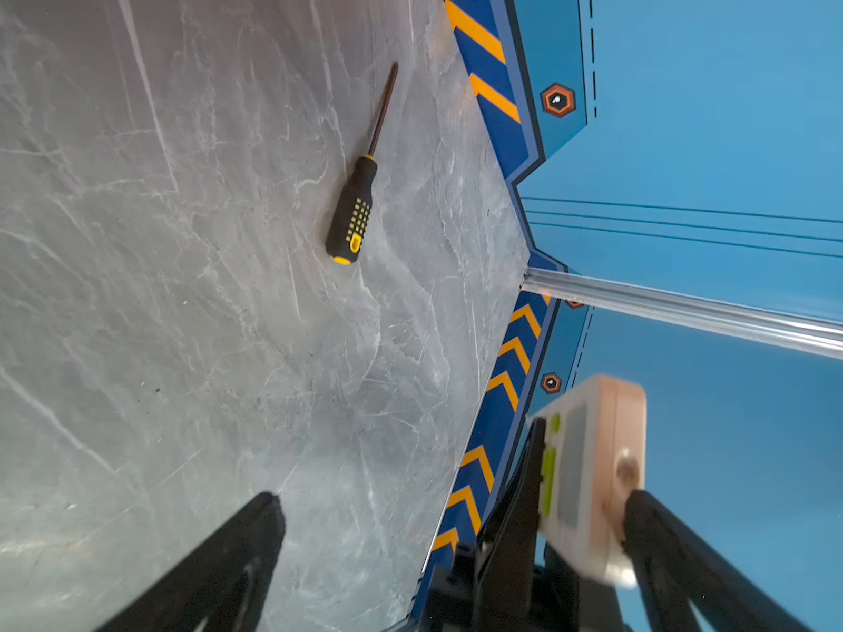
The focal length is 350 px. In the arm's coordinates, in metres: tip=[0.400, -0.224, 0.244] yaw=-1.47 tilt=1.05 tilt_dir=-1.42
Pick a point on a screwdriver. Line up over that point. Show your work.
Screwdriver: pixel (349, 225)
Where the gripper would land: (92, 319)
Offset right in the picture ≈ 0.168 m
Offset up in the picture ≈ 0.021 m
Picture right, in the arm's axes = (cos(yaw), sin(yaw)) = (cos(-1.47), sin(-1.47)) = (0.101, -0.995)
Picture up, in the arm's axes = (-sin(yaw), cos(yaw)) = (0.995, 0.101)
Move = offset right × picture right + offset up × picture up = 0.168 × (0.101, -0.995) + 0.021 × (0.995, 0.101) = (0.038, -0.165) m
New position = tip + move = (0.400, -0.224) + (0.038, -0.165) = (0.438, -0.389) m
Distance to move = √(0.038² + (-0.165)²) = 0.169 m
Lined up before the move (within 0.02 m)? 0.169 ≥ 0.02, so no
